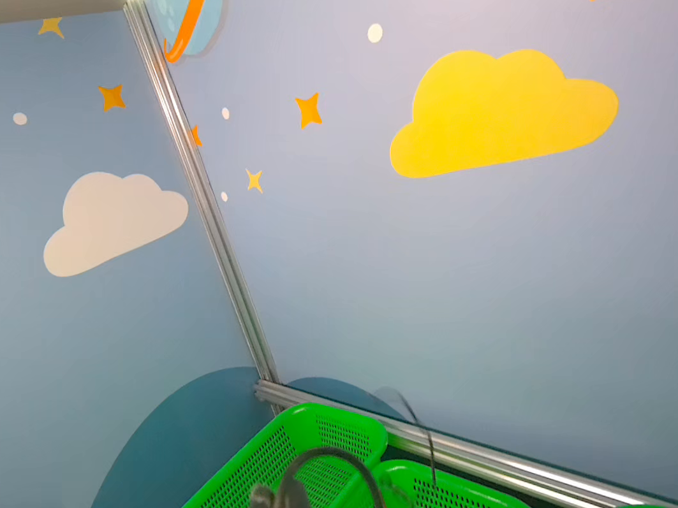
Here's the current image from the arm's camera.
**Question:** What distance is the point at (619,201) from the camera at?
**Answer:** Around 51.3cm.

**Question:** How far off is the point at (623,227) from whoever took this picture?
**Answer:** Around 52.1cm.

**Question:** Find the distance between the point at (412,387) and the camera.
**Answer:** Around 79.6cm.

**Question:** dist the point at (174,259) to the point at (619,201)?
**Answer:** Around 78.0cm.

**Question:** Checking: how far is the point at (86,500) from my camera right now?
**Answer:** Around 74.2cm.

